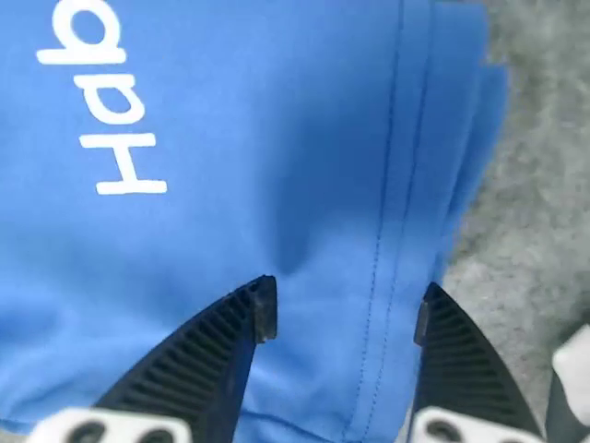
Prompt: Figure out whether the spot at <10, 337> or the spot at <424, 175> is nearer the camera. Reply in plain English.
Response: The spot at <424, 175> is closest.

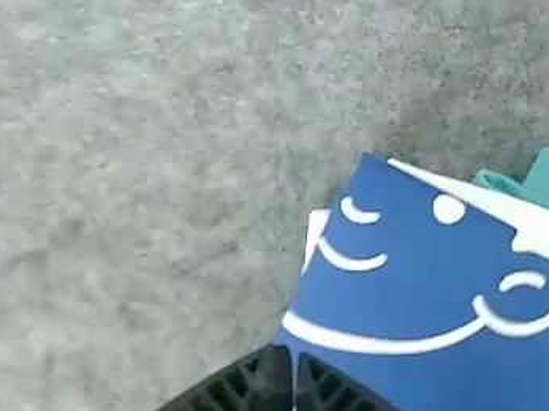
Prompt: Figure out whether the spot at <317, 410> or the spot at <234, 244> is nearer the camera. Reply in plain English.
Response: The spot at <317, 410> is closest.

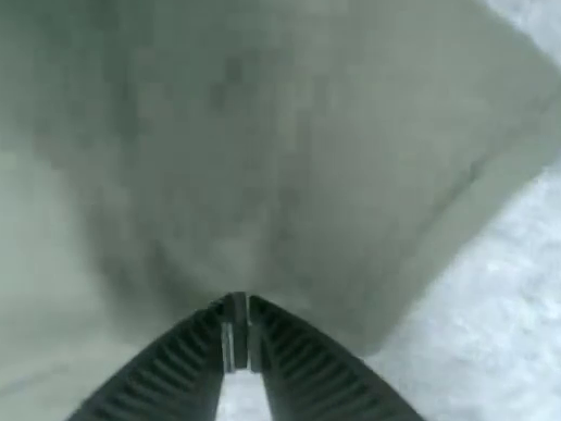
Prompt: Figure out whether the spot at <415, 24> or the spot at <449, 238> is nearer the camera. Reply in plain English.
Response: The spot at <415, 24> is closest.

